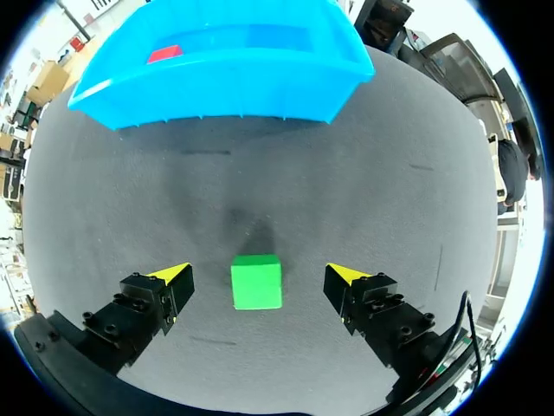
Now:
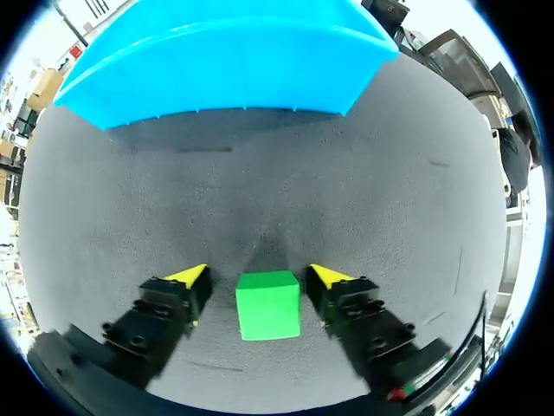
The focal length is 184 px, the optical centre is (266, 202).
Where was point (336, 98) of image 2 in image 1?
[322, 108]
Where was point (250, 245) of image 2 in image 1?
[244, 233]
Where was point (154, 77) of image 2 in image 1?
[163, 88]
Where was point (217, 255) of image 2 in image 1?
[215, 240]
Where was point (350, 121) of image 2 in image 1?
[334, 129]
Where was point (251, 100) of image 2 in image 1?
[247, 110]
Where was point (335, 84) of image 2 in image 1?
[320, 97]
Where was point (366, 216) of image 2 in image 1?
[344, 212]
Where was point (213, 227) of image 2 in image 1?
[213, 218]
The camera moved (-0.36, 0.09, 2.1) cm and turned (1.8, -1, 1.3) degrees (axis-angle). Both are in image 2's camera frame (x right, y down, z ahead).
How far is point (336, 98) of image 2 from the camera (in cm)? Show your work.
In image 1: (322, 108)
Lens distortion: too large to triangulate
Depth by eye ≈ 9.8 cm
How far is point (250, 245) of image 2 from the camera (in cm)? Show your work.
In image 1: (244, 233)
Lens distortion: small
Without the rotation = (244, 233) rotated by (-1.8, 1, -1.3) degrees = (248, 239)
Shift in y = 239 − 245 = -6 px, too small to triangulate
Depth by eye ≈ 10.0 cm
